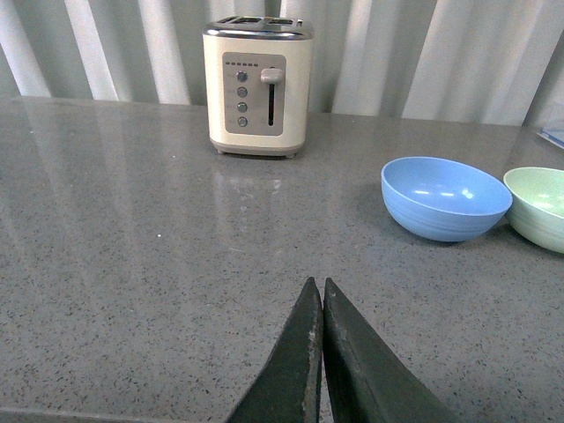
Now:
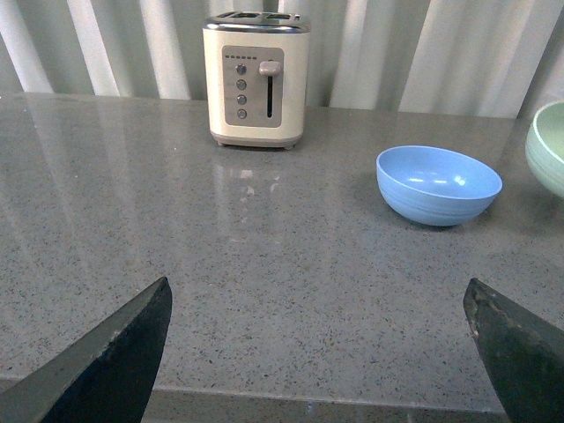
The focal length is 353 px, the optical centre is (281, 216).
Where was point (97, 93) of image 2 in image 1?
[95, 98]
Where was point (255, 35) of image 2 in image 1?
[256, 42]
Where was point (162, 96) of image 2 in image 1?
[161, 101]
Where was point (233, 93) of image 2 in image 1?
[233, 101]
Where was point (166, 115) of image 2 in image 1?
[165, 121]
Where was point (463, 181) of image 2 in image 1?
[471, 195]
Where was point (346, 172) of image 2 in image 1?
[349, 182]
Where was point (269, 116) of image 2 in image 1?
[270, 124]
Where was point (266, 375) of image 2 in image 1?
hidden
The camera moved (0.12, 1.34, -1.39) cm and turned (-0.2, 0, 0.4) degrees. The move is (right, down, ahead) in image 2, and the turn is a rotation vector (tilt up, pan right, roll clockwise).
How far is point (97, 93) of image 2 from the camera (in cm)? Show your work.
Same point in image 1: (95, 98)
Lens distortion: small
With the camera's turn undone = (95, 98) rotated by (0.2, 0, -0.4) degrees = (94, 98)
Disparity in y = 98 − 93 = 5 px, too small to triangulate
Depth by eye ≈ 82.9 cm
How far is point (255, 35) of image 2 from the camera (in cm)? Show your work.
Same point in image 1: (256, 42)
Lens distortion: small
With the camera's turn undone = (256, 42) rotated by (0.2, 0, -0.4) degrees = (255, 41)
Disparity in y = 41 − 35 = 6 px, too small to triangulate
Depth by eye ≈ 46.6 cm
